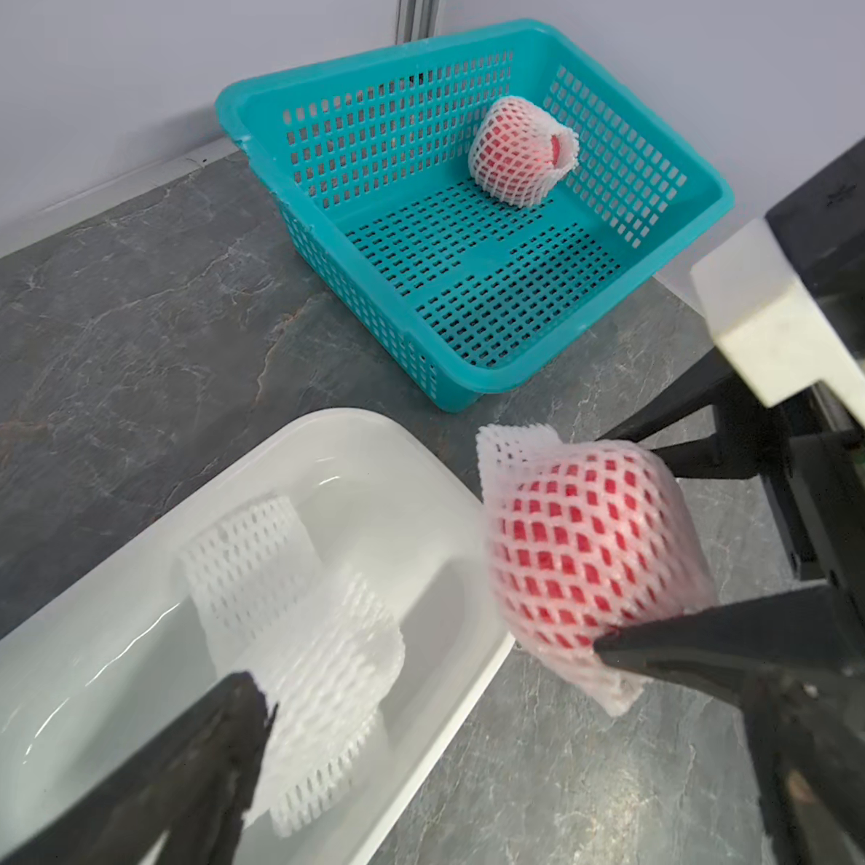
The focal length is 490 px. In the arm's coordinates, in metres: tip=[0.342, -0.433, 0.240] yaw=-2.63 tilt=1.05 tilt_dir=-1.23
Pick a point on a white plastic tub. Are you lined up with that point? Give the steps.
White plastic tub: at (81, 684)
Spot straight below the gripper: (387, 728)
Offset right in the image ~ -0.150 m
Offset up in the image ~ 0.017 m
Image right, in the arm's axes = (cos(yaw), sin(yaw)) = (cos(-2.63), sin(-2.63)) = (-0.872, -0.490)
Image up, in the arm's axes = (-sin(yaw), cos(yaw)) = (0.490, -0.872)
Move = offset right * image right + offset up * image up = -0.150 * (-0.872, -0.490) + 0.017 * (0.490, -0.872) = (0.139, 0.059) m
Target = tip + move = (0.342, -0.433) + (0.139, 0.059) = (0.481, -0.374) m
Length of the move = sqrt(0.139**2 + 0.059**2) = 0.151 m
Lined up (within 0.02 m)? 0.151 >= 0.02, so no
